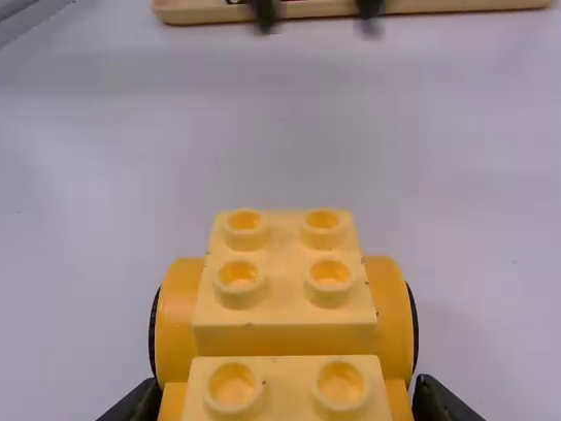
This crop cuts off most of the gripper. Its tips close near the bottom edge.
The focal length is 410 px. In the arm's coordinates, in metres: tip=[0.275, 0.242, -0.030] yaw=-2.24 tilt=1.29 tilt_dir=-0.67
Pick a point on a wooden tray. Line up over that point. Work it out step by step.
Wooden tray: pixel (223, 14)
Going straight down, the gripper lands at: (290, 400)
Offset right in the picture ≈ -0.056 m
Offset up in the picture ≈ 0.358 m
Picture right, in the arm's axes = (cos(yaw), sin(yaw)) = (cos(-2.24), sin(-2.24)) = (-0.620, -0.784)
Picture up, in the arm's axes = (-sin(yaw), cos(yaw)) = (0.784, -0.620)
Move = offset right × picture right + offset up × picture up = -0.056 × (-0.620, -0.784) + 0.358 × (0.784, -0.620) = (0.315, -0.178) m
New position = tip + move = (0.275, 0.242) + (0.315, -0.178) = (0.590, 0.064) m
Length of the move = √(0.315² + (-0.178)²) = 0.362 m
Lined up to begin with (within 0.02 m)? 0.362 ≥ 0.02, so no
